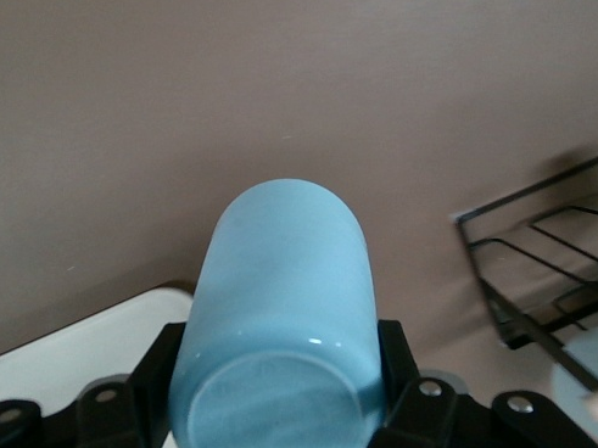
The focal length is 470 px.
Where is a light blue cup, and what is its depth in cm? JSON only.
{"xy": [278, 370], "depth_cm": 11.1}
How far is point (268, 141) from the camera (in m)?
0.388
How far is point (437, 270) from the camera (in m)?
0.414
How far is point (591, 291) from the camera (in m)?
0.427
